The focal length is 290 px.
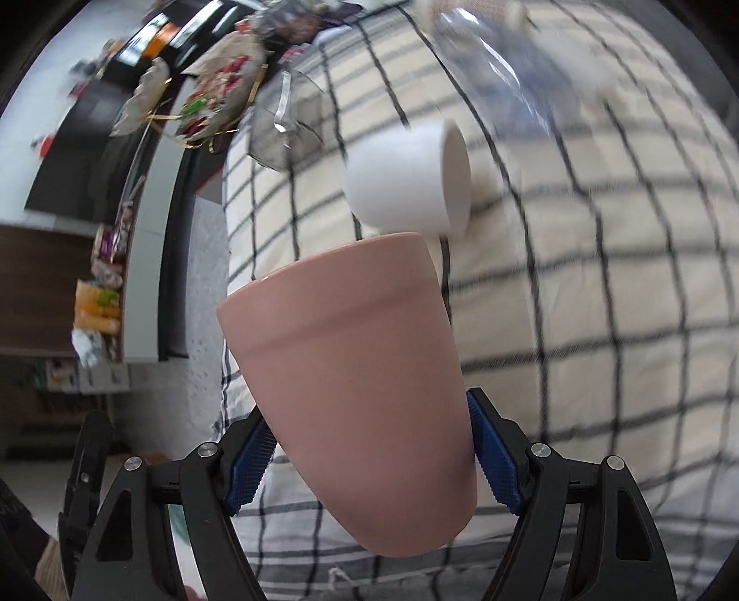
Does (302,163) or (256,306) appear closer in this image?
(256,306)

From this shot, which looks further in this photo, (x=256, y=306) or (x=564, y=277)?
(x=564, y=277)

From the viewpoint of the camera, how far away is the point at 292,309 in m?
0.065

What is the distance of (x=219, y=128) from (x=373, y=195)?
53.5 cm

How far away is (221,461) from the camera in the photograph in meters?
0.068

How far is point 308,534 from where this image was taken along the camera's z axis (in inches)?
7.54

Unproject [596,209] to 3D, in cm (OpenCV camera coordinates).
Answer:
(14.0, -6.8, 12.7)

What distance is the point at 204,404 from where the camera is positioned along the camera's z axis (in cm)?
117.7

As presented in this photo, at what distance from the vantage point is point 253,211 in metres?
0.272

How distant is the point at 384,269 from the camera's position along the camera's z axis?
7.0 centimetres

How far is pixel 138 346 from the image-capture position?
1004 mm

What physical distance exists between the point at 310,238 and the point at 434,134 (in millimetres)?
143

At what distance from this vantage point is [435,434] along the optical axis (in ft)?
0.254

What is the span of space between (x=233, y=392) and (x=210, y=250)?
1.227 meters

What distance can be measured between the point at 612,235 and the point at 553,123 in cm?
9.1

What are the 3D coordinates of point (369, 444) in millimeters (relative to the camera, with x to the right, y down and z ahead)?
(-1, 34, 73)

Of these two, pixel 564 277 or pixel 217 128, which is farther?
pixel 217 128
